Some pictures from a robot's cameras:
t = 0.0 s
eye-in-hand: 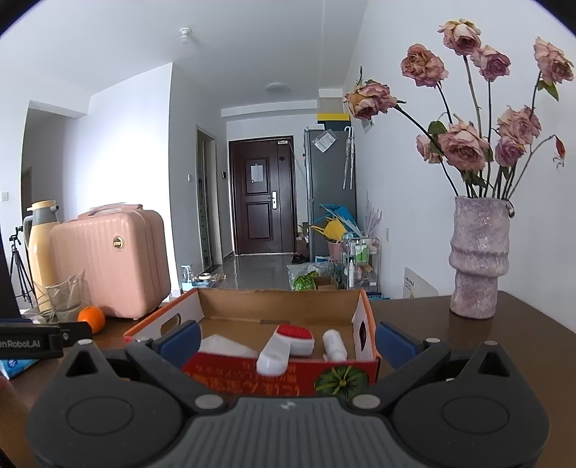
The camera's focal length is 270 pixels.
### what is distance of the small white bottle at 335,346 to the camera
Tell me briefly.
1.2 feet, roughly.

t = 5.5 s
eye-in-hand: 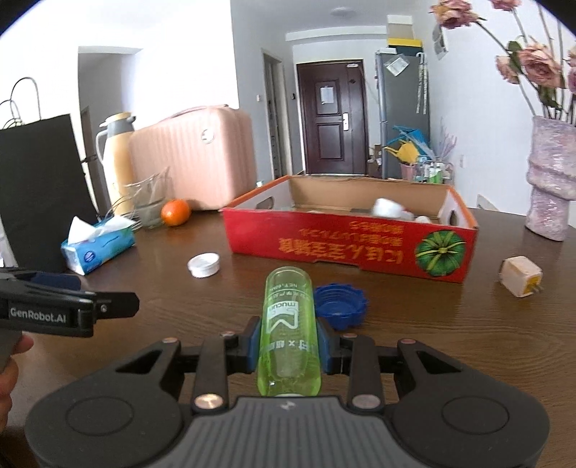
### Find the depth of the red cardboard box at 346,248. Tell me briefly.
Estimated at 1.0 feet.

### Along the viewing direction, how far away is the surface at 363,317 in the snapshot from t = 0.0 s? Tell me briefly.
Close to 1.3 feet.

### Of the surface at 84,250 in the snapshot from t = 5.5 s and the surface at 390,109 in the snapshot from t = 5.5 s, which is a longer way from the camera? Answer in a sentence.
The surface at 390,109 in the snapshot from t = 5.5 s, it's more distant.

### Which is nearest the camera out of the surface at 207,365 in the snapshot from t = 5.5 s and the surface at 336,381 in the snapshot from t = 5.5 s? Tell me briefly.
The surface at 207,365 in the snapshot from t = 5.5 s.

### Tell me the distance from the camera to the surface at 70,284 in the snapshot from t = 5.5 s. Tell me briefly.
About 0.6 feet from the camera.

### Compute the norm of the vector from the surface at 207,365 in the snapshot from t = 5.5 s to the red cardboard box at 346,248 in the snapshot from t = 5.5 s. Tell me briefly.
Approximately 0.8 feet.

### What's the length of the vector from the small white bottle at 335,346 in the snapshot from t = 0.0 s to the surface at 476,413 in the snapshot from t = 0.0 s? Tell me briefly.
Roughly 1.1 feet.

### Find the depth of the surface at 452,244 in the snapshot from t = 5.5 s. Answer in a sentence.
It's roughly 0.8 feet from the lens.

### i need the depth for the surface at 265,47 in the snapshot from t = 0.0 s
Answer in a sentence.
The depth is 7.2 feet.

